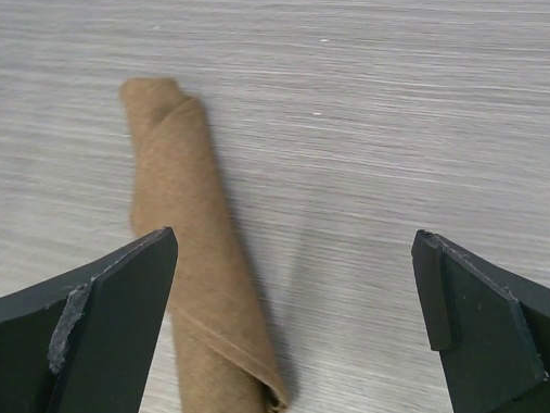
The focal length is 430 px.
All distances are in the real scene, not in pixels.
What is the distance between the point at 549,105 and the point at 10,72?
1.510 ft

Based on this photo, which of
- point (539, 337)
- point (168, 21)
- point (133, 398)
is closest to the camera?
point (539, 337)

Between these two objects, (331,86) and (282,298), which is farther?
(331,86)

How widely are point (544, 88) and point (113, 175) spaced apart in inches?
12.91

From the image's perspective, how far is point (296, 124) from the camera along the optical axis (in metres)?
0.319

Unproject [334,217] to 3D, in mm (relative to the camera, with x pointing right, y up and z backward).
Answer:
(41, -8, -293)

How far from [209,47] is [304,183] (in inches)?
5.88

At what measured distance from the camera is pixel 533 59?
28.4 cm

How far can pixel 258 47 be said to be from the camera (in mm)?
345

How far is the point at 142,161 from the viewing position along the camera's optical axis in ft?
0.988

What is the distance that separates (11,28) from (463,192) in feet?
1.459

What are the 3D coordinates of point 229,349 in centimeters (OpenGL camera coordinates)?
(-2.6, -8.3, -25.1)

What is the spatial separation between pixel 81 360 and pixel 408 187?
23.7 centimetres

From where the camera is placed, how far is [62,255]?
342 mm

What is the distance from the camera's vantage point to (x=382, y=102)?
1.001 feet

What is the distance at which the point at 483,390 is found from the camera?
0.097 meters

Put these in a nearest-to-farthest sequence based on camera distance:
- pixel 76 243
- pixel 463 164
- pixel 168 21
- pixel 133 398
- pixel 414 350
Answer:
pixel 133 398 < pixel 414 350 < pixel 463 164 < pixel 76 243 < pixel 168 21

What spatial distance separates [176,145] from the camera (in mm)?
298

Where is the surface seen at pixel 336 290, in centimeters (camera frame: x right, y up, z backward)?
(4.1, -5.5, -28.0)

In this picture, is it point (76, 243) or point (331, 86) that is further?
point (76, 243)

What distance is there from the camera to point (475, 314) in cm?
10.1

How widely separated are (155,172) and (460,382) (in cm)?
23.4

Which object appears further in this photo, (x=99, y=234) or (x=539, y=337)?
(x=99, y=234)
